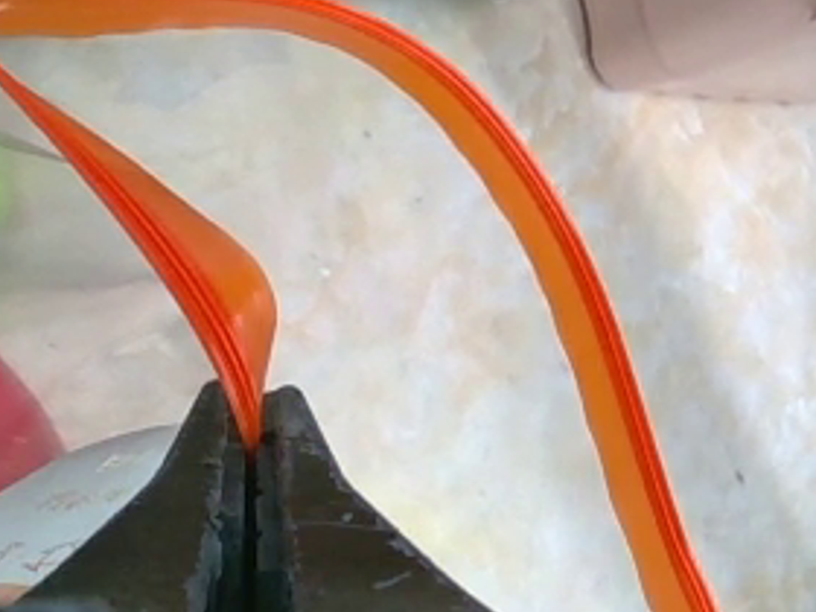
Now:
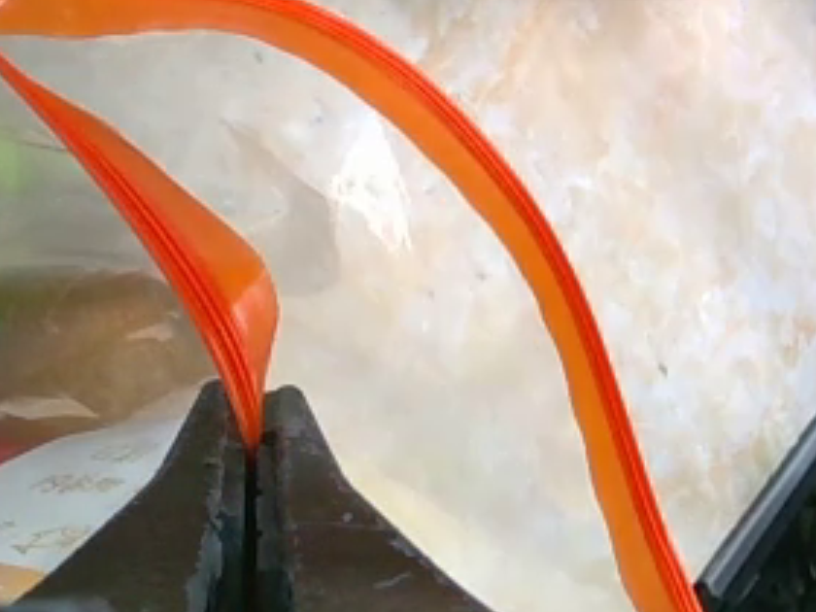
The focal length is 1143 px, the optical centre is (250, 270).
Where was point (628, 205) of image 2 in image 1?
[716, 310]
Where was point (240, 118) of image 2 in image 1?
[344, 191]
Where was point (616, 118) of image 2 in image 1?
[711, 222]
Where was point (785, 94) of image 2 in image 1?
out of view
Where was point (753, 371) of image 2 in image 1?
out of view
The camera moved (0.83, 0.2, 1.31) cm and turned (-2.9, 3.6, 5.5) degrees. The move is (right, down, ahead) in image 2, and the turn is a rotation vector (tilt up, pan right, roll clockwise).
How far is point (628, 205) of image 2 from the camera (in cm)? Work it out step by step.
Match in image 1: (716, 310)
Lens distortion: small
Corrected for the turn = (716, 310) rotated by (2.9, -3.6, -5.5) degrees = (633, 212)
Shift in y = 212 − 205 = 7 px, too small to triangulate
Depth by eye ≈ 54.5 cm
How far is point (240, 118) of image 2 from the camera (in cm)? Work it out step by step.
Match in image 1: (344, 191)
Lens distortion: small
Corrected for the turn = (344, 191) rotated by (2.9, -3.6, -5.5) degrees = (262, 128)
Shift in x = 262 − 240 = 22 px
Pixels from centre = 262 − 250 = 12 px
Depth = (focal length × move right − pixels from centre × move ahead) ÷ shift = (1143 × 0.83 − 12 × 1.31) ÷ 22 = (948.69 − 15.72) ÷ 22 = 932.97 ÷ 22 = 42.4 cm
